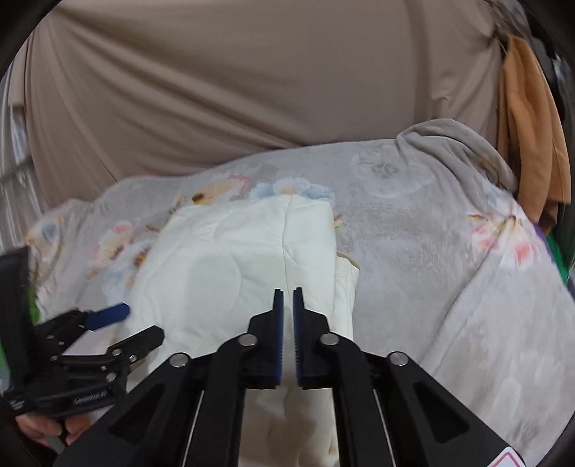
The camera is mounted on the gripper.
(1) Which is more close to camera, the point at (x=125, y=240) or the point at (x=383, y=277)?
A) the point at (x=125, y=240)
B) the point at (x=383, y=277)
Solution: B) the point at (x=383, y=277)
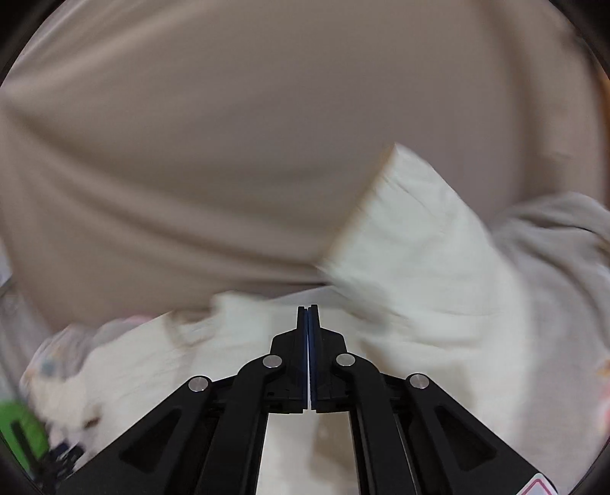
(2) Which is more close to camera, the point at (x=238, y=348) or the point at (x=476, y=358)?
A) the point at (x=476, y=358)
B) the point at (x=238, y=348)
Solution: A) the point at (x=476, y=358)
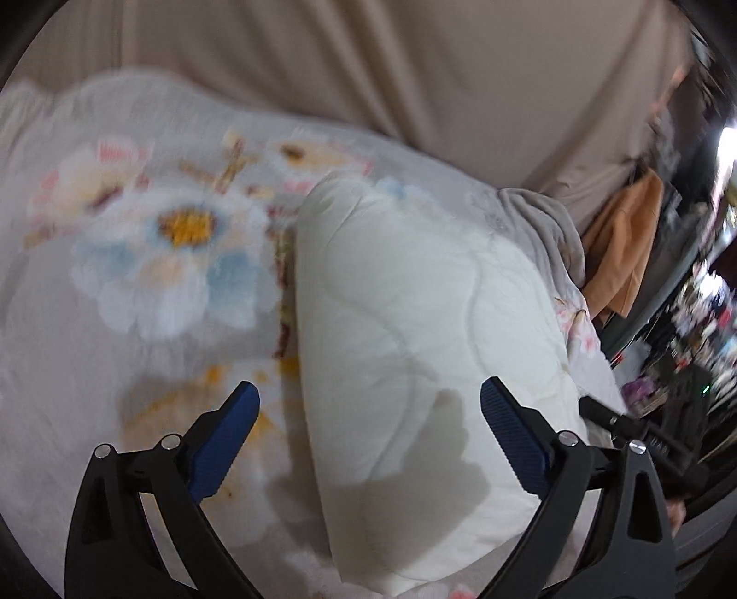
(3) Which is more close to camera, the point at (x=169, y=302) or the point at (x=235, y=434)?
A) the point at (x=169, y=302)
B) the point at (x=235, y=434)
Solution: B) the point at (x=235, y=434)
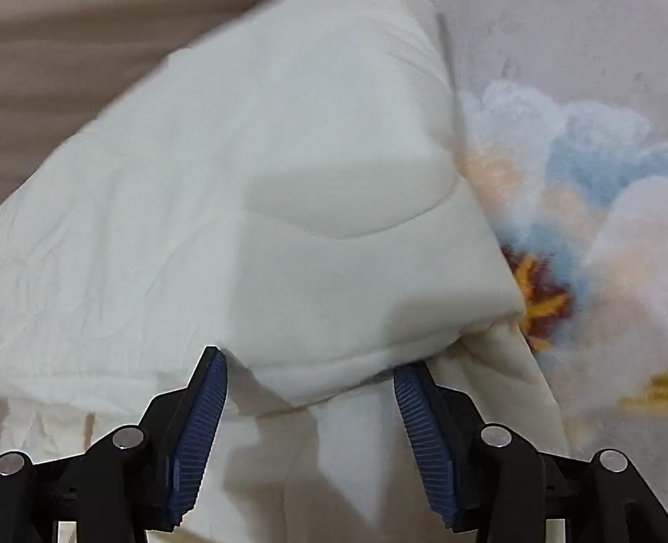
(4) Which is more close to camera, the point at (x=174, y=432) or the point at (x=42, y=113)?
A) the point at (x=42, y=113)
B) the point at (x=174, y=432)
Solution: B) the point at (x=174, y=432)
